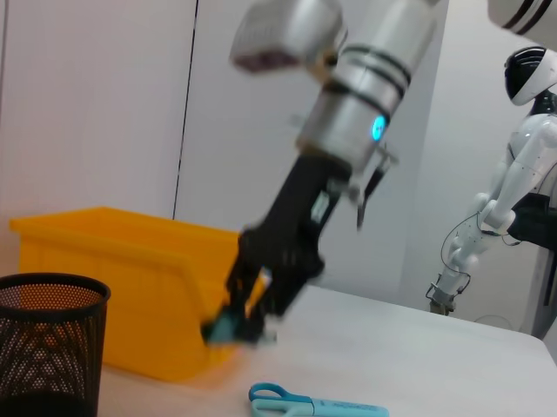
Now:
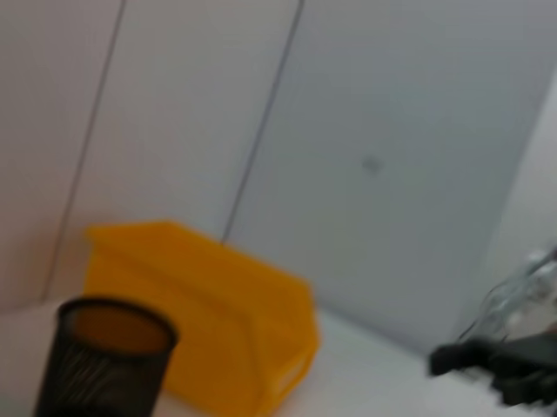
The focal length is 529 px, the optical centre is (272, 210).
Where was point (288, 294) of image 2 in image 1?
[227, 249]
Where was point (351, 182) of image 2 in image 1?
[277, 147]
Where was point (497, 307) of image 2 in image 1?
[456, 251]
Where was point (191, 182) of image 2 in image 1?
[117, 176]
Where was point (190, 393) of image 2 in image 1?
[146, 359]
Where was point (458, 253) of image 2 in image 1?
[390, 188]
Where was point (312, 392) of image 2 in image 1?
[273, 337]
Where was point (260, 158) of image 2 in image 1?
[185, 145]
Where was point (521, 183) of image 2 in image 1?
[452, 132]
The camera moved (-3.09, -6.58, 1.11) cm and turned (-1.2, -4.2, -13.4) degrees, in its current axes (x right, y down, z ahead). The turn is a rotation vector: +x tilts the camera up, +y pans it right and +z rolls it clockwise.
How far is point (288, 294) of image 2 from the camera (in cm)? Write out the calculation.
Match in image 1: (227, 249)
Lens distortion: small
With the camera's turn undone = (227, 249) rotated by (1.2, 4.2, 13.4) degrees = (259, 231)
Parallax in y = 231 − 294 = -63 px
Pixels from centre = 231 − 210 = 21 px
Depth = (focal length × move down − pixels from centre × move ahead) ÷ parallax = (529 × (-6.58) − 21 × 1.11) ÷ (-63) = (-3480.82 − 23.31) ÷ (-63) = -3504.13 ÷ (-63) = 55.6 cm
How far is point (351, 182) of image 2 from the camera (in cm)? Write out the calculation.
Match in image 1: (277, 147)
Lens distortion: small
With the camera's turn undone = (277, 147) rotated by (1.2, 4.2, 13.4) degrees = (331, 143)
Parallax in y = 143 − 182 = -39 px
Pixels from centre = 143 − 210 = -67 px
Depth = (focal length × move down − pixels from centre × move ahead) ÷ parallax = (529 × (-6.58) − (-67) × 1.11) ÷ (-39) = (-3480.82 − (-74.37)) ÷ (-39) = -3406.45 ÷ (-39) = 87.3 cm
